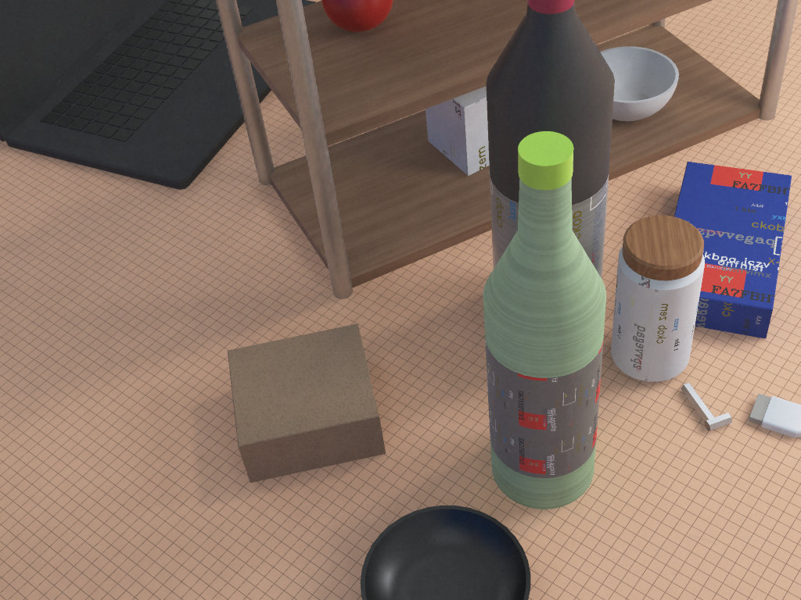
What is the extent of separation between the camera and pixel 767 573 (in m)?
0.726

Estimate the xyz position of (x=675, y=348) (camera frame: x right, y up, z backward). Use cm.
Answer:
(20.8, -3.7, -81.4)

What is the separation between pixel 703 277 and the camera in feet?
2.854

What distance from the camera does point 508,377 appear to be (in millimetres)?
682

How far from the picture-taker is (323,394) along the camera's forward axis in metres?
0.805

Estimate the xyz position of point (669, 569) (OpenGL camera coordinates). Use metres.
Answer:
(0.184, -0.184, -0.734)

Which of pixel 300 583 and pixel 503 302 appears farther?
pixel 300 583

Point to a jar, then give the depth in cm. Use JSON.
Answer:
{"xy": [657, 297], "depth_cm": 77.0}

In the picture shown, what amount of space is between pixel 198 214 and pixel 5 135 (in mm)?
256

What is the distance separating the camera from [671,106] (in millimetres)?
1066

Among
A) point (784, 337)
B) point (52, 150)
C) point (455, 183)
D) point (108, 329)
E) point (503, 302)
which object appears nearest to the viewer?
point (503, 302)

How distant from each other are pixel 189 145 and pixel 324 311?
0.275 metres

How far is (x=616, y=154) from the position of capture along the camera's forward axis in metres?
1.023

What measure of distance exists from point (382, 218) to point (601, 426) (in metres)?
0.296

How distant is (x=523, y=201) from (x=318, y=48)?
0.370m

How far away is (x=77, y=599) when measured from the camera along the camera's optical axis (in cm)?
75.9

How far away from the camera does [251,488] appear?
811 mm

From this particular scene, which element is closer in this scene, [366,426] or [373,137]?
[366,426]
